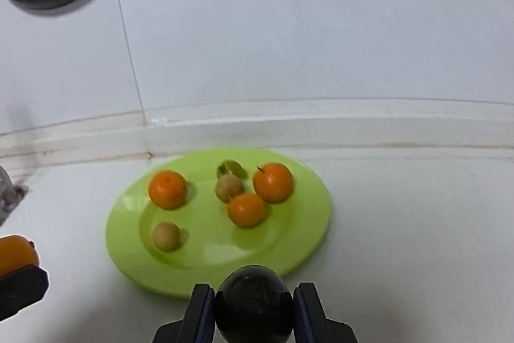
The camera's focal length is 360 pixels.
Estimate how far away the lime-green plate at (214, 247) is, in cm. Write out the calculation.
Real size ≈ 21.7 cm
Edge pixels: (106, 244), (328, 192)
Size in the image = sqrt((328 - 106)^2 + (244 - 192)^2) = 228 px
Depth = focal length * real size / size in the image = 360 * 21.7 / 228 = 34.3 cm
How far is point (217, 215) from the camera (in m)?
0.357
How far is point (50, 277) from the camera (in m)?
0.309
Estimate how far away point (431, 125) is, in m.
0.416
